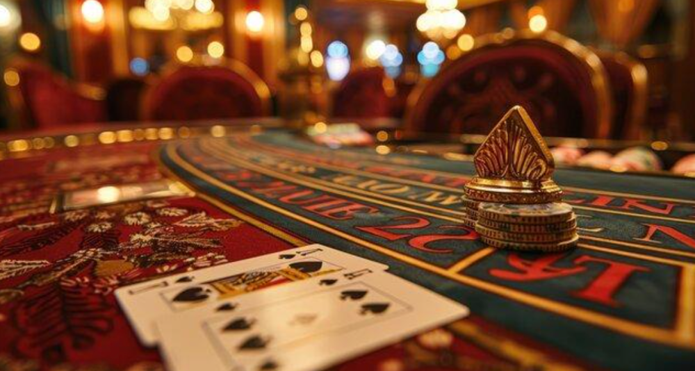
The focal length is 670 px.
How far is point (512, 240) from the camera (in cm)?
23.0
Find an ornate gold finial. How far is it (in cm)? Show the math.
Location: (513, 164)
Opposite edges: (511, 202), (518, 105)
Size in pixels = sqrt((518 - 511)^2 + (202 - 105)^2) = 97 px
Physical size ≈ 3.6 cm
Depth = focal length * physical size / size in pixels = 670 * 3.6 / 97 = 24.9 cm
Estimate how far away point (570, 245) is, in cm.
23.3
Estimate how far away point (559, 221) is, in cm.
22.7
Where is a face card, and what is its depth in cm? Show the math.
Location: (229, 282)
Opposite edges: (121, 307), (386, 265)
Size in pixels = sqrt((386 - 121)^2 + (307 - 265)^2) = 268 px
Physical size ≈ 8.5 cm
Depth = focal length * physical size / size in pixels = 670 * 8.5 / 268 = 21.2 cm
